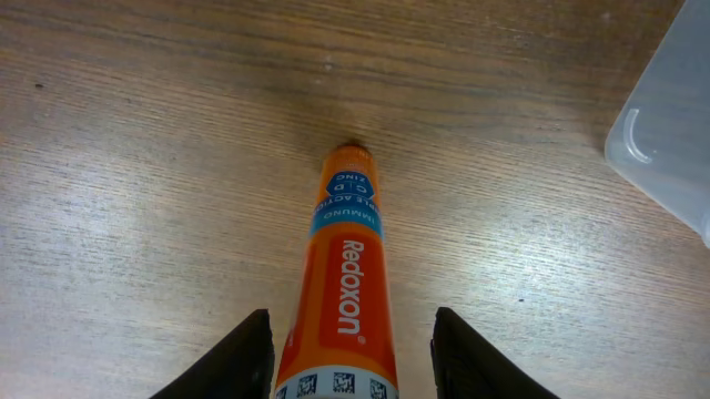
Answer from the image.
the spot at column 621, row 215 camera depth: 0.194 m
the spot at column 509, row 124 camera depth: 0.171 m
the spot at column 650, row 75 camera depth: 0.159 m
